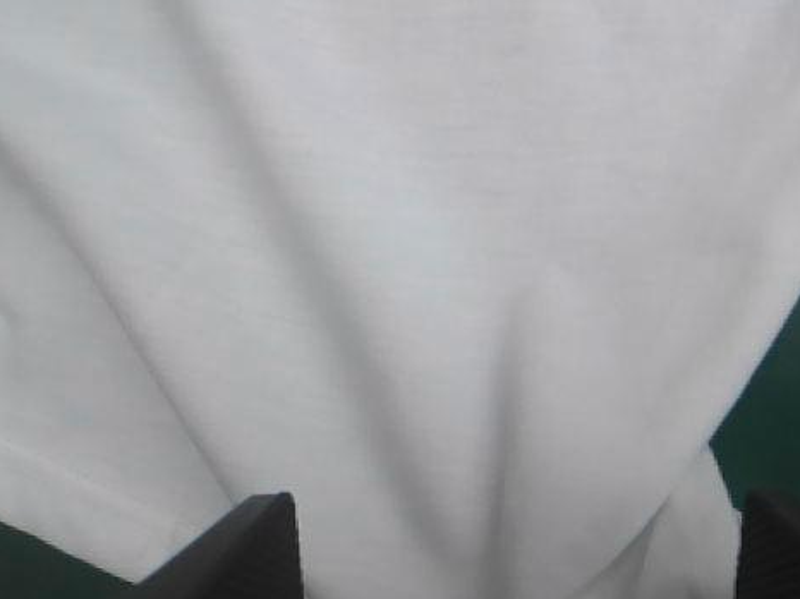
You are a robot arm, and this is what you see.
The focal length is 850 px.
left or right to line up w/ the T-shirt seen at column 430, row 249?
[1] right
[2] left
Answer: 2
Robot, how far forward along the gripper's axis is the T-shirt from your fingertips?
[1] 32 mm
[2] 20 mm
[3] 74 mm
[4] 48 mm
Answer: 3
